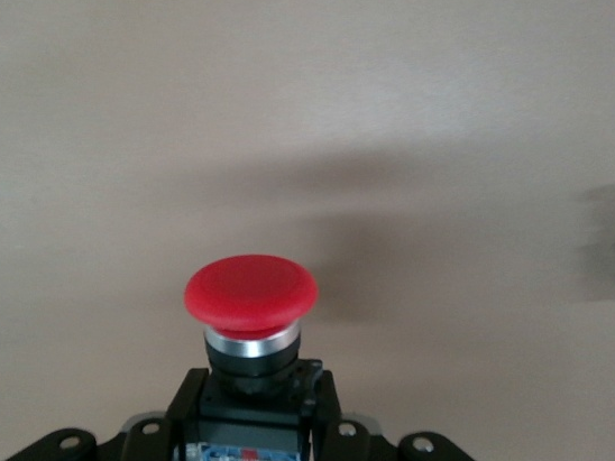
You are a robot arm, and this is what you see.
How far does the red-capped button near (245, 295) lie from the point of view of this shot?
Close to 4.8 inches.

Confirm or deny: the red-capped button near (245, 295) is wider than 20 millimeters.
yes

